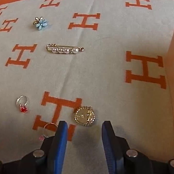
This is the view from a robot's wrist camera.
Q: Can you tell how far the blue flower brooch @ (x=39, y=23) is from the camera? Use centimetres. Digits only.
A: 21.6
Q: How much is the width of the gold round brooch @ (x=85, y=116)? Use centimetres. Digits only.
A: 2.1
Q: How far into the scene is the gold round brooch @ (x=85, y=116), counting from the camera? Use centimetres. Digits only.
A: 14.2
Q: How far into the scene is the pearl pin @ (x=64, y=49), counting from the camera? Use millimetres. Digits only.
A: 185
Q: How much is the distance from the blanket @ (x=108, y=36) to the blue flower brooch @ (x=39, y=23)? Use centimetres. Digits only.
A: 11.3
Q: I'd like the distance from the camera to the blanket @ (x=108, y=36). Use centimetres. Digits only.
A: 18.9
